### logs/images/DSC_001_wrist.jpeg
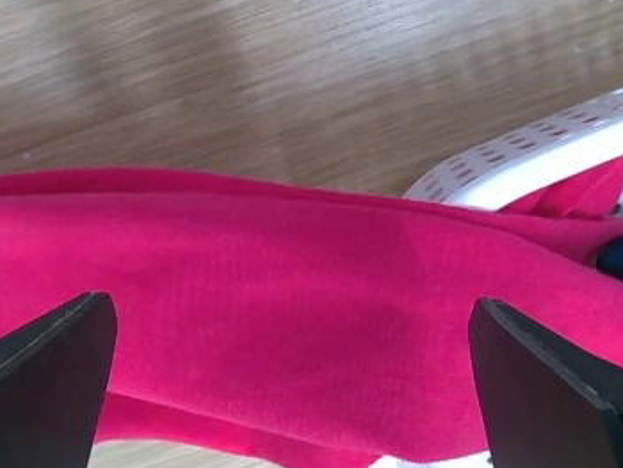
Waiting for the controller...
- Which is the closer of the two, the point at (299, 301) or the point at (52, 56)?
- The point at (299, 301)
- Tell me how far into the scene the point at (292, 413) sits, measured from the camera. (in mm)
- About 195mm
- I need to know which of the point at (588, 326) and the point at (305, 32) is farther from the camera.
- The point at (305, 32)
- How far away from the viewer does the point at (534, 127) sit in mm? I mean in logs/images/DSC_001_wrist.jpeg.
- About 258mm
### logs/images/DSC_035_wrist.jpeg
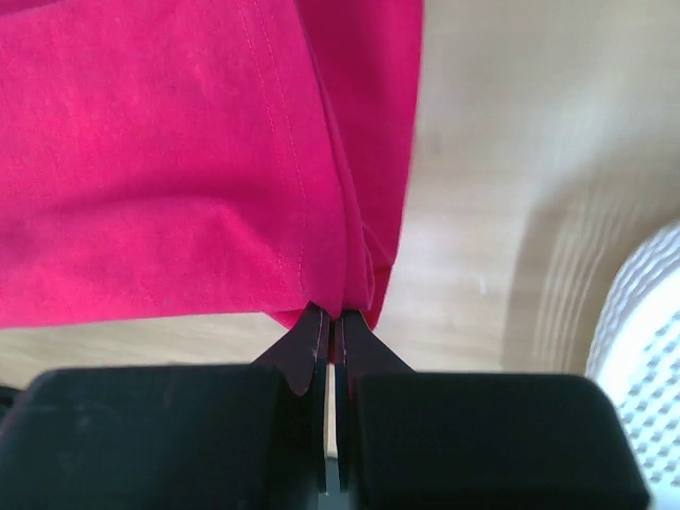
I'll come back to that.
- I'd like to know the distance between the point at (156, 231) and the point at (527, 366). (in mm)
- About 252mm
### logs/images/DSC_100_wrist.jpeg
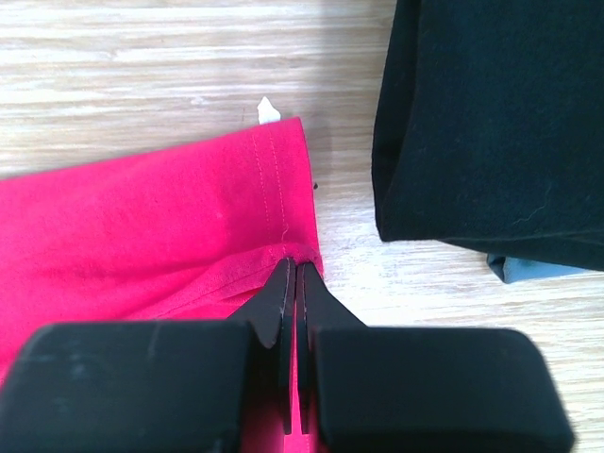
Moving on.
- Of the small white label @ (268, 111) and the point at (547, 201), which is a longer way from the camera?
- The small white label @ (268, 111)
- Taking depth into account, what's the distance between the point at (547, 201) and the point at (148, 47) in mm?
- About 169mm
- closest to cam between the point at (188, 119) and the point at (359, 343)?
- The point at (359, 343)
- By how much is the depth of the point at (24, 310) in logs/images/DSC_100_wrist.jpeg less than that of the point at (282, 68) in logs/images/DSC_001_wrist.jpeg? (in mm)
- 91mm
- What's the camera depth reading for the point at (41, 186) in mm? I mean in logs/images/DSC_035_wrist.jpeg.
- About 261mm
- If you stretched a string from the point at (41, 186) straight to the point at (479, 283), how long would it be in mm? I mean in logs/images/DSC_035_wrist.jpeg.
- About 286mm
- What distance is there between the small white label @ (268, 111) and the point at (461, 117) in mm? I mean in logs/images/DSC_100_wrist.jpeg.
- About 99mm
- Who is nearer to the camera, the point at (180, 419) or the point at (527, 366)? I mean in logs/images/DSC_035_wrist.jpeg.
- The point at (180, 419)
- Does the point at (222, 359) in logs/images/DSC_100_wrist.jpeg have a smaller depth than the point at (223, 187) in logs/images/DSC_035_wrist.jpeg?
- Yes
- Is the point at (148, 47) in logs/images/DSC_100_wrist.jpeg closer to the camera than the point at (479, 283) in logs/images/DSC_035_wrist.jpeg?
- Yes
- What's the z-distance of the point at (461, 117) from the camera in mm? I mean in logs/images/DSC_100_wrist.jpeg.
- About 95mm
